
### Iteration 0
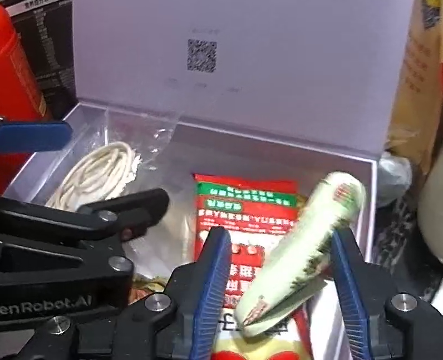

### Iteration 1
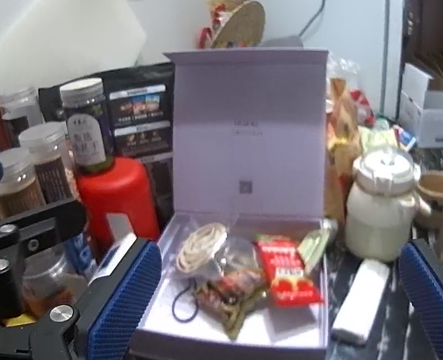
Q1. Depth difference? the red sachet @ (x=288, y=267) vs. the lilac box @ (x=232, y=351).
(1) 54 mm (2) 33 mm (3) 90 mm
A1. (3)

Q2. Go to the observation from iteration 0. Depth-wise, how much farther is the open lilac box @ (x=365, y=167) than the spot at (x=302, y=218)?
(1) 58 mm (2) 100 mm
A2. (1)

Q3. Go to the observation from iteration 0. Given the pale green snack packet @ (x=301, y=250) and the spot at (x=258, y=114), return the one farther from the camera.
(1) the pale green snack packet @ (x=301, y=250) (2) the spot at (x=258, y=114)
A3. (2)

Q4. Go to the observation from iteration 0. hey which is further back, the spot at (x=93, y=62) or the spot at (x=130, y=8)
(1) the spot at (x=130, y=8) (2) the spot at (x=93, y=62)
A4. (2)

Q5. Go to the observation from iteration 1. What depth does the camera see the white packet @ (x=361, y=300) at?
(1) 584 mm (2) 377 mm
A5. (2)

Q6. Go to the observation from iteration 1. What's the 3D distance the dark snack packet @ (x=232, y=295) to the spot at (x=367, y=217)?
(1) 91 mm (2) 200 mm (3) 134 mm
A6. (2)

